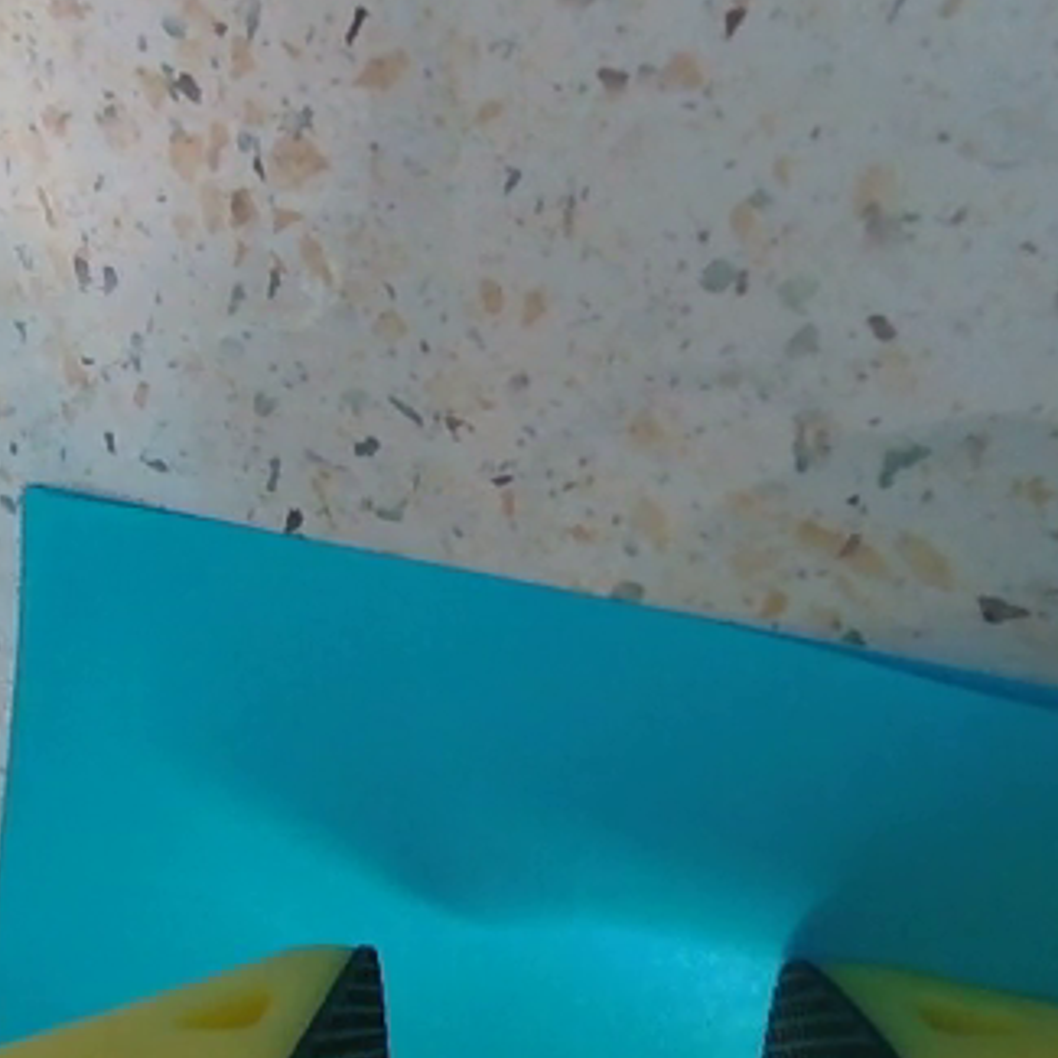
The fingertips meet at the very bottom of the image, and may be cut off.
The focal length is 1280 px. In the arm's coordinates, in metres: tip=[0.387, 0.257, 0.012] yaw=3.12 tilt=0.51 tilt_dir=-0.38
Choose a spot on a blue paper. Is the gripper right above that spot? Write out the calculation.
Blue paper: at (584, 812)
Going straight down, the gripper lands at: (627, 969)
Error right in the image ≈ -0.004 m
Error up in the image ≈ 0.012 m
Image right, in the arm's axes = (cos(yaw), sin(yaw)) = (cos(3.12), sin(3.12)) = (-1.000, 0.022)
Image up, in the arm's axes = (-sin(yaw), cos(yaw)) = (-0.022, -1.000)
Move = error right × image right + error up × image up = -0.004 × (-1.000, 0.022) + 0.012 × (-0.022, -1.000) = (0.004, -0.012) m
Goal = tip + move = (0.387, 0.257) + (0.004, -0.012) = (0.391, 0.245) m
Length of the move = √(0.004² + (-0.012)²) = 0.013 m
Lined up (within 0.02 m)? 0.013 < 0.02, so yes
